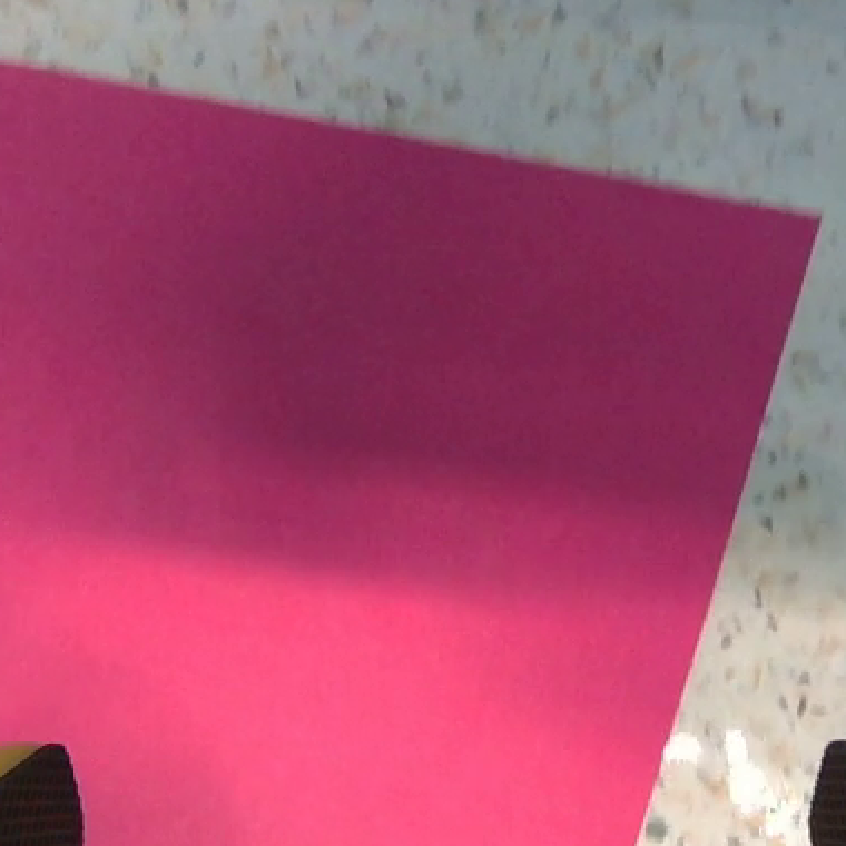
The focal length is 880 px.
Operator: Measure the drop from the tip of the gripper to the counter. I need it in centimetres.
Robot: 3.8
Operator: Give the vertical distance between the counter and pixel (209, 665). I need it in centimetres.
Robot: 0.0
